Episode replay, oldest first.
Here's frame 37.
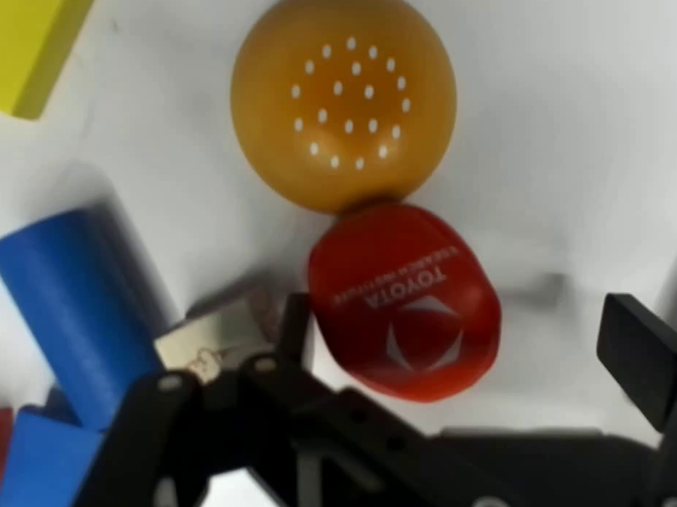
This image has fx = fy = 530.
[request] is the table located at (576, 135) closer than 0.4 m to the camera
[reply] yep
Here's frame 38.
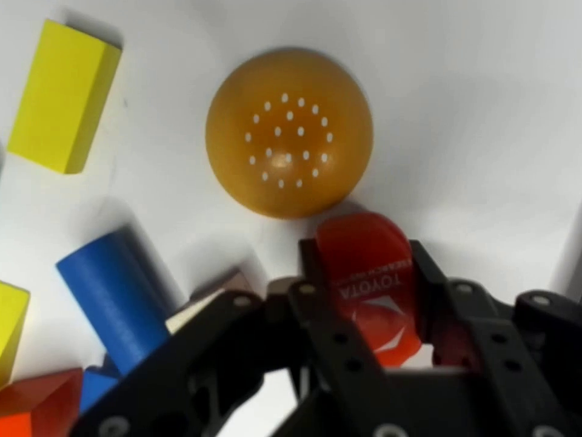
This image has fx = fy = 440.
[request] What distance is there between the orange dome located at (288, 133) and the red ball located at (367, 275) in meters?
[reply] approximately 0.061 m
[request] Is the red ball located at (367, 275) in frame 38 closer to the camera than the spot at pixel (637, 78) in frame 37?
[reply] yep
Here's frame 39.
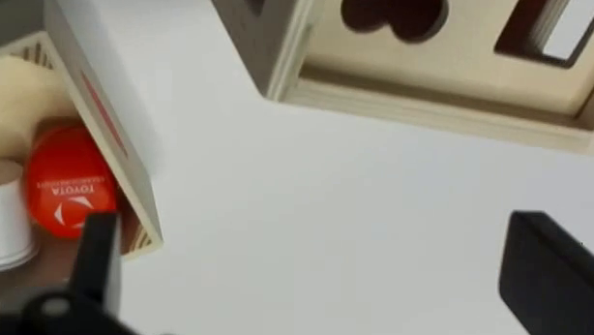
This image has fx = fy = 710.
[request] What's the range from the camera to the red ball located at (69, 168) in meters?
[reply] approximately 0.336 m
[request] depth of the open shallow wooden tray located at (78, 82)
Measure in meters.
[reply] approximately 0.306 m
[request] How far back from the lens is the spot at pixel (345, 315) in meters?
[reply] approximately 0.504 m
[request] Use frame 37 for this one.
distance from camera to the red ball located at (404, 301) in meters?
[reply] approximately 0.143 m
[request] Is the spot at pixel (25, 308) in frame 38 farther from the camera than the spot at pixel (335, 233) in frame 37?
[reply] yep
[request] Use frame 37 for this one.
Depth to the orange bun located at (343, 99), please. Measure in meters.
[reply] approximately 0.148 m
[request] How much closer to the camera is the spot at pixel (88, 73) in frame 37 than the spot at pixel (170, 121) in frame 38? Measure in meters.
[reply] 0.027 m
